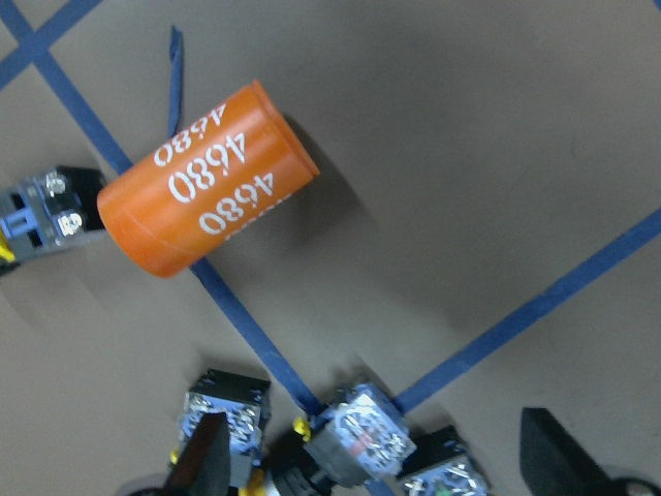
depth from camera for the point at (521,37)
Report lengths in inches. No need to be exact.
8 inches
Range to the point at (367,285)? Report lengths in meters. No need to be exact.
0.23 meters
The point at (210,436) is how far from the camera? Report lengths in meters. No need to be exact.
0.13 meters
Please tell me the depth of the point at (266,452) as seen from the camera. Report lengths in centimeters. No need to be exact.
24 centimeters
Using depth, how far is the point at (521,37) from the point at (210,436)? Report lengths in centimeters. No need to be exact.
20 centimeters
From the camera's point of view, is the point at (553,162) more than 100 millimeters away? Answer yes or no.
yes
